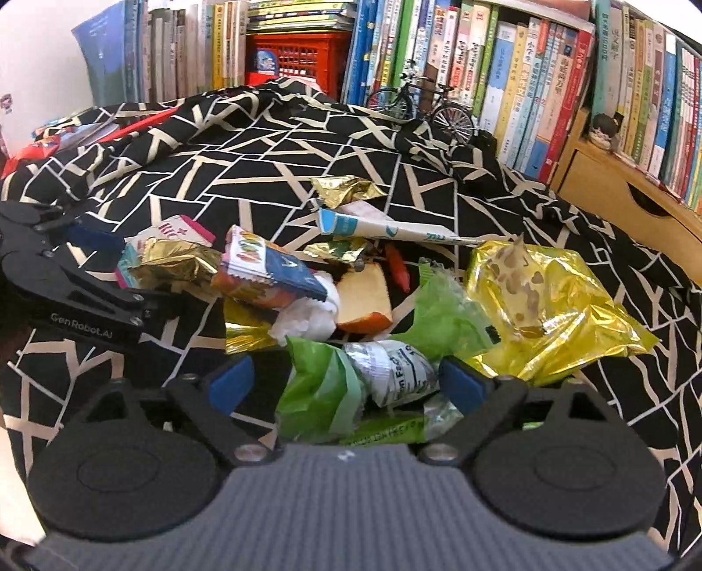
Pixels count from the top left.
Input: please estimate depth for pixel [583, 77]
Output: 25.7 cm from the camera.
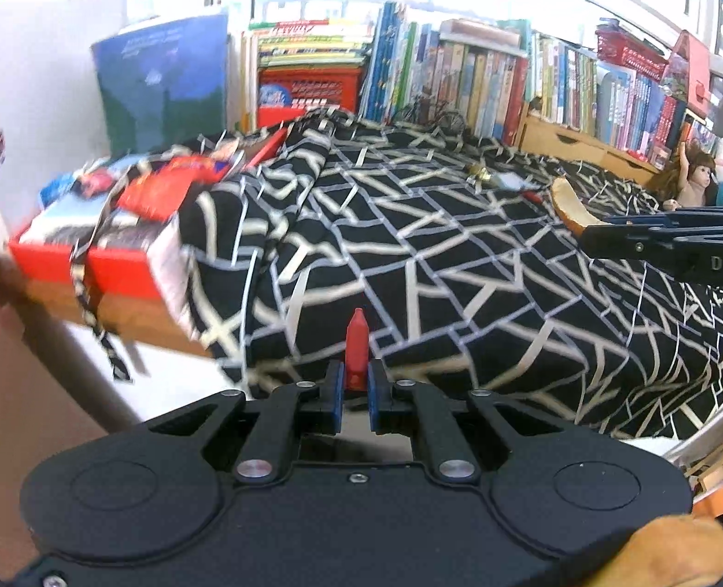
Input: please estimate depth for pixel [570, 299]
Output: 32.0 cm from the camera.
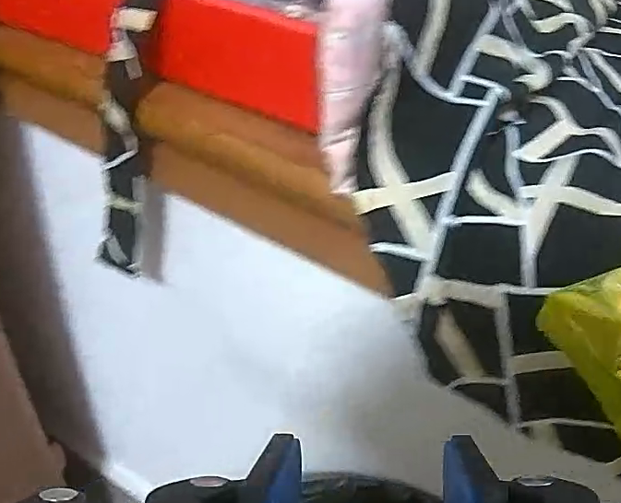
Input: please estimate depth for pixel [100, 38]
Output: 36.1 cm from the camera.
